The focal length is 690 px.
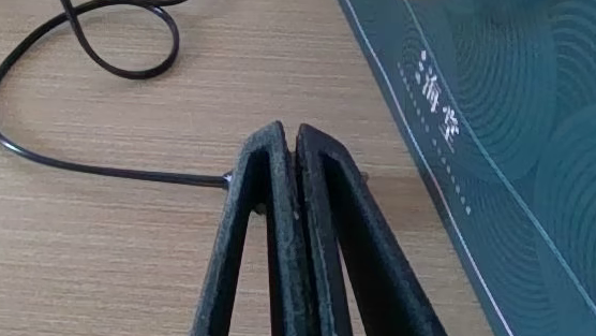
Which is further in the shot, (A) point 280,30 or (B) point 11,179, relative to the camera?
(A) point 280,30

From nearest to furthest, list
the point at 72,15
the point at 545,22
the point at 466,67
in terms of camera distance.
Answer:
the point at 545,22
the point at 466,67
the point at 72,15

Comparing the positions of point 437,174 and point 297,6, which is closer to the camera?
point 437,174

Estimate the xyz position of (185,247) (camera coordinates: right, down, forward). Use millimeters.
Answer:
(-47, 33, 280)

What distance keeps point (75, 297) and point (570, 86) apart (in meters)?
0.19

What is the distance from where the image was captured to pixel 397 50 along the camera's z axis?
324 millimetres

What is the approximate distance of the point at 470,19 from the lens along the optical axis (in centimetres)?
24.9

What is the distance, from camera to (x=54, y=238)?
0.912 feet

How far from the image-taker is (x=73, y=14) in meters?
0.37

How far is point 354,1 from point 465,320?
18.4 centimetres

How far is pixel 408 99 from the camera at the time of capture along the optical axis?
0.32m

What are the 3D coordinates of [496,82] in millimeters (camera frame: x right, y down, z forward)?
(67, -29, 236)

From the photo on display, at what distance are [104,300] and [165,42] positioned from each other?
0.17 meters

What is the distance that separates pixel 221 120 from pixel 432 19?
11.2cm

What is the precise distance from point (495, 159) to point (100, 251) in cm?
15.8

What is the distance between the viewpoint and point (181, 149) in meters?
0.32

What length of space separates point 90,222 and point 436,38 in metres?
0.16

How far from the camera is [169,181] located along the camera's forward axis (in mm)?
304

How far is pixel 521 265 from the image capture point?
9.33 inches

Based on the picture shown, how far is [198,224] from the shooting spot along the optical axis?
0.29 metres

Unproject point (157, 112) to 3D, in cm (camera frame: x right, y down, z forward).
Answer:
(-7.0, -2.8, 33.5)

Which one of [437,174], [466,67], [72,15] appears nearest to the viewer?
[466,67]

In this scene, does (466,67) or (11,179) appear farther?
(11,179)
